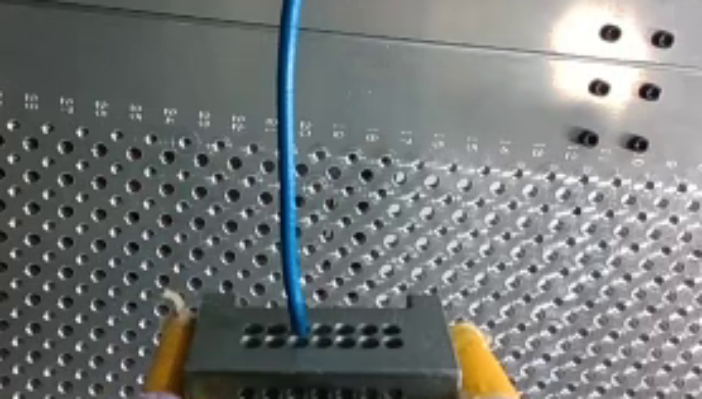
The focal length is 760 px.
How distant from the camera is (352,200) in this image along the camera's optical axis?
46.3cm

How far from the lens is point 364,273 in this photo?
47.6 cm

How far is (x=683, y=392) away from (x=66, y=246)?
410 mm

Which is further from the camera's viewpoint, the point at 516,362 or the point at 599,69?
the point at 516,362

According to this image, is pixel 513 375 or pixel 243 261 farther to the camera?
pixel 513 375

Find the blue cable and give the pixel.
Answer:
[291, 135]

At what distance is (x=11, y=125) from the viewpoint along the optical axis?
0.440 m

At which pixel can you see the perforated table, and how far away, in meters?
[3, 286], 0.465 meters

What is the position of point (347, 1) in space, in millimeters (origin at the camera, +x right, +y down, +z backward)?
(-2, -111, -431)

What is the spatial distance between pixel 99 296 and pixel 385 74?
0.734 ft

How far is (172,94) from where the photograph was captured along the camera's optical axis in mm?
440

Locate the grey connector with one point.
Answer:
(319, 342)

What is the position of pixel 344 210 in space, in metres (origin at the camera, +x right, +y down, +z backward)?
(-0.004, 0.007, -0.465)

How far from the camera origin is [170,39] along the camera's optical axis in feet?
1.415

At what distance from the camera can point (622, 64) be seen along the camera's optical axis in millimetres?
451

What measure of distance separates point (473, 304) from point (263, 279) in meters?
0.134

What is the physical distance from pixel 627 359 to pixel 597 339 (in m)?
0.026

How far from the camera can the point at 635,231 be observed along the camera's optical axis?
47.9 cm

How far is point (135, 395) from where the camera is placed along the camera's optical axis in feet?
1.615

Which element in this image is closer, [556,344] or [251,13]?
[251,13]
